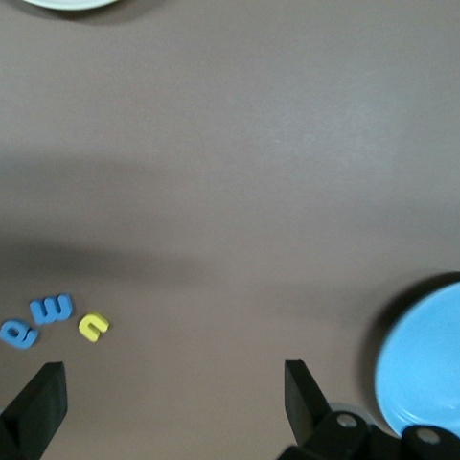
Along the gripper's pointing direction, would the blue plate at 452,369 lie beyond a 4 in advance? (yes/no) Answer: yes
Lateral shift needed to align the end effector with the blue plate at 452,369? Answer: That's 27.6 cm to the right.
